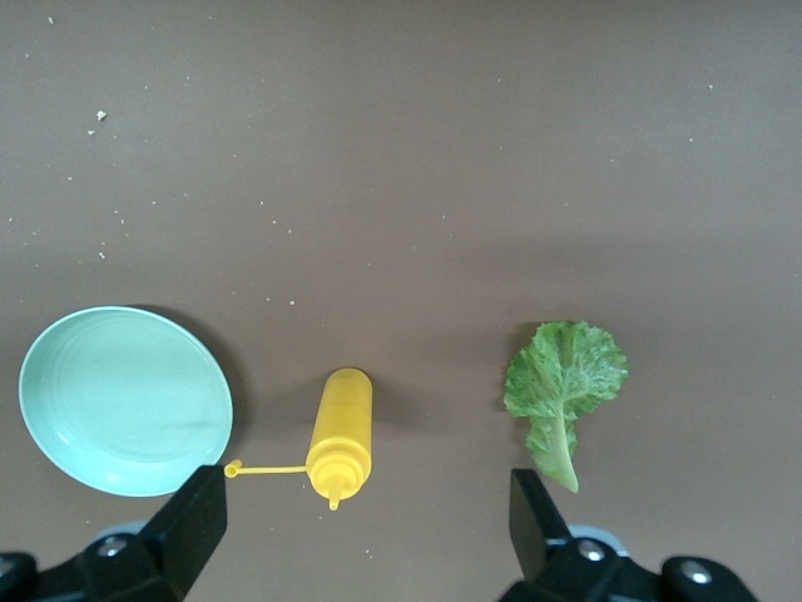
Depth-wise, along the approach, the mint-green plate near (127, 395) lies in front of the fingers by 31 centimeters.
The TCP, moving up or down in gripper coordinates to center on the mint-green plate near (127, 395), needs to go 7 centimeters down.
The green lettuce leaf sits 35 centimeters from the gripper's fingertips.
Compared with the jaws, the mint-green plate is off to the left.
